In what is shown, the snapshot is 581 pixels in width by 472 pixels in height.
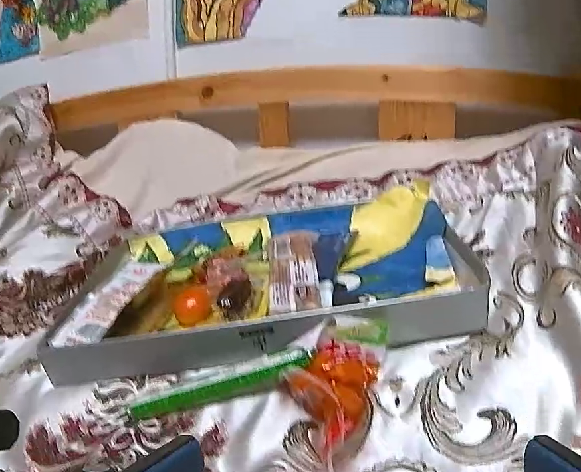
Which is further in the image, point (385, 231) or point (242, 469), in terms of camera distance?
point (385, 231)

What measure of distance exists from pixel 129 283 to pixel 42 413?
0.152 metres

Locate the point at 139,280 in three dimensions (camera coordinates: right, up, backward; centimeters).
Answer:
(-14.3, -3.8, -45.3)

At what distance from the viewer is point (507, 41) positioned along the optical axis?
0.708 m

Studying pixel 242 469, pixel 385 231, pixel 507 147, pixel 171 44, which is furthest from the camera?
pixel 171 44

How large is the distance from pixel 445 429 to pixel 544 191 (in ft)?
0.999

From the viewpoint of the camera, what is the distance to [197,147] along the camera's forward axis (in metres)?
0.742

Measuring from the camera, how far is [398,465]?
249mm

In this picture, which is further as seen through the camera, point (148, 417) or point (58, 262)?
point (58, 262)

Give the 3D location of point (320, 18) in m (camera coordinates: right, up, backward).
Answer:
(0.038, 0.361, -0.765)

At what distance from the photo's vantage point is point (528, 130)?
0.618 metres

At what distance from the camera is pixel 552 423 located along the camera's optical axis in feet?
0.826

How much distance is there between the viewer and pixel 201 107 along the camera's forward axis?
791mm

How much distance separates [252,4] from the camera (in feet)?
2.550

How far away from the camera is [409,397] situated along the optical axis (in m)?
0.297

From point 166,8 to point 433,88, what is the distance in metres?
0.480

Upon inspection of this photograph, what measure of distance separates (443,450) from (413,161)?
0.452m

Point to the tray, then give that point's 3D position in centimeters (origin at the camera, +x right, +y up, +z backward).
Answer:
(252, 351), at (-2.7, -7.9, -33.8)
